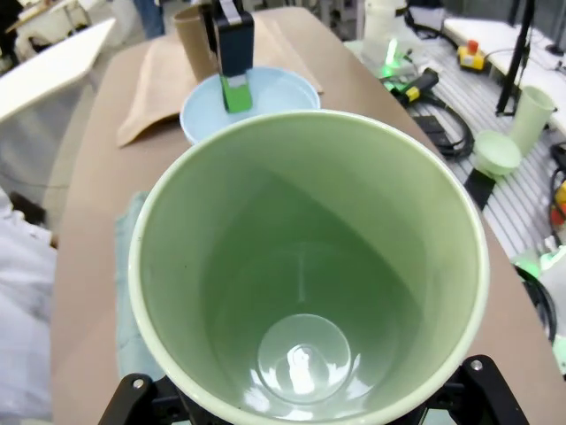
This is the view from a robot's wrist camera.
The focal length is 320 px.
- What's the z-distance of the spot at (79, 295) from the camera?
- It's roughly 13.9 in from the lens.
- What depth would a depth sensor at the camera report for the spot at (96, 243)?
- Estimated at 15.7 in.
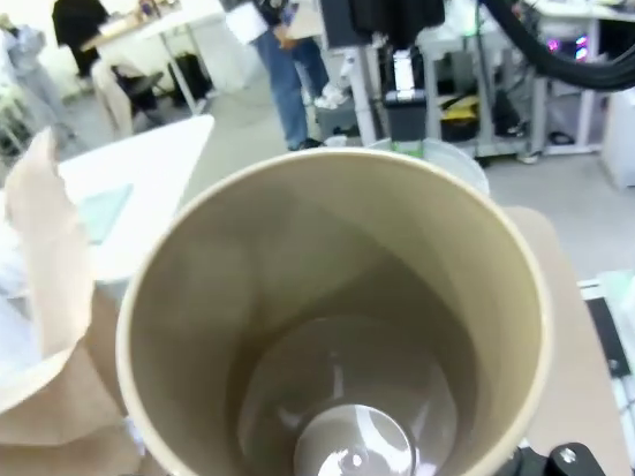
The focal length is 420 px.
- What's the z-distance of the tumbler at (341, 356) from the camera?
- It's roughly 6.1 in from the lens.
- What depth would a depth sensor at the camera report for the spot at (302, 17)?
- Estimated at 67.3 in.
